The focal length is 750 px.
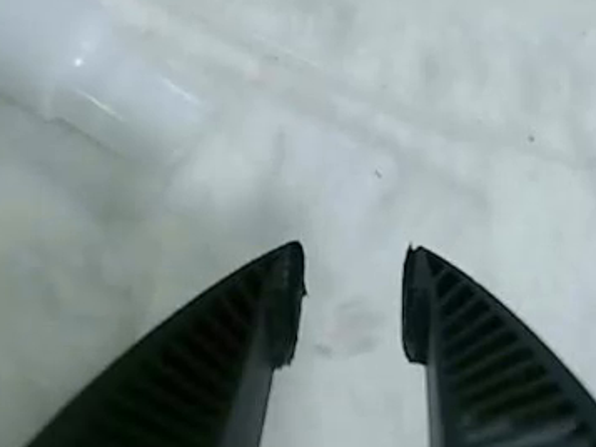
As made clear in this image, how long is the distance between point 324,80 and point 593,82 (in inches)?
2.41

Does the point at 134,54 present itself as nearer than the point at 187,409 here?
No

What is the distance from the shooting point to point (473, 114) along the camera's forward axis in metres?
0.157

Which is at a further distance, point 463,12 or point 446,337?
point 463,12

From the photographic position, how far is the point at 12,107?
145 mm

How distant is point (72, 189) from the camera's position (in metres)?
0.144

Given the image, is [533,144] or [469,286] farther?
[533,144]

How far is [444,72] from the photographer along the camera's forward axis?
0.514ft

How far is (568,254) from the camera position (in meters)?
0.158

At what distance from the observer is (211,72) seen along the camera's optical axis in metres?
0.149

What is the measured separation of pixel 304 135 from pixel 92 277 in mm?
48

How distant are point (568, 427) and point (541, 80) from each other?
93 millimetres

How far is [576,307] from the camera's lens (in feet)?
0.515

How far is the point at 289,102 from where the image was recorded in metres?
0.151

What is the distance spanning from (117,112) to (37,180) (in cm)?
2.1

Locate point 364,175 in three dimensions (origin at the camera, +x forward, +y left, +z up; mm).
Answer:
(152, -14, 10)

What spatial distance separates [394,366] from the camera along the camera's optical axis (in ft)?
0.493

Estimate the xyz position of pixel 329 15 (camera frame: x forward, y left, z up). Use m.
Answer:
(0.153, -0.006, 0.043)

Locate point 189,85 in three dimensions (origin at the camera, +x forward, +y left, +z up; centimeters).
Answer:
(14.7, 2.1, 2.7)

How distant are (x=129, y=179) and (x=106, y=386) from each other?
0.055m

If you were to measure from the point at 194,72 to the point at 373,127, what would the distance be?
0.037 m
